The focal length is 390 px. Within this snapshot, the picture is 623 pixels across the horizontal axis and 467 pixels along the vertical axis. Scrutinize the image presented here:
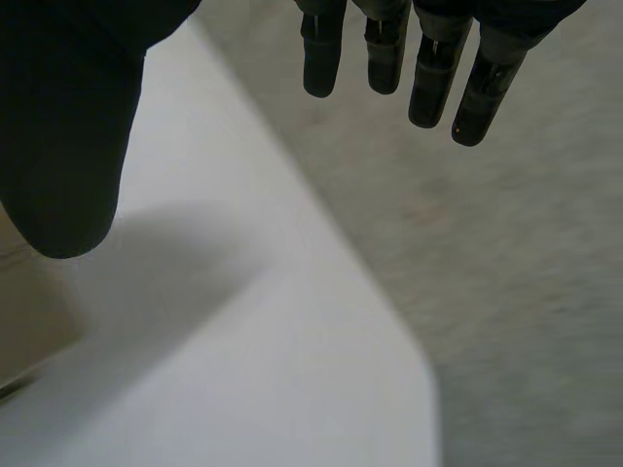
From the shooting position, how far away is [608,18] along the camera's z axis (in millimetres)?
445

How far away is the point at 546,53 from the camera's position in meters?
0.471

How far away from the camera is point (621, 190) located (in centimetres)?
48.5

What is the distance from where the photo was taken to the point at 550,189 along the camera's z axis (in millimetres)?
509

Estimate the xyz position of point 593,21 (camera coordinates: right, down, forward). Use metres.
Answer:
(0.337, -0.247, 0.449)

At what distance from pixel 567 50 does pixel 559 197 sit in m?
0.184

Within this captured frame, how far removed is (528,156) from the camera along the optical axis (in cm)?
50.8

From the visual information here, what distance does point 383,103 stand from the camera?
0.546m

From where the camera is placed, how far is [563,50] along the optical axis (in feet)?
1.526

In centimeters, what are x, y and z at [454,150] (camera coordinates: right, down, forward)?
(20.4, -11.2, 53.4)

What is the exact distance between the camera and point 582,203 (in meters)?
0.502

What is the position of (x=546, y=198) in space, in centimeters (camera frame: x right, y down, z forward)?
(32.2, -4.3, 51.4)

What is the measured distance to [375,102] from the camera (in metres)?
0.549
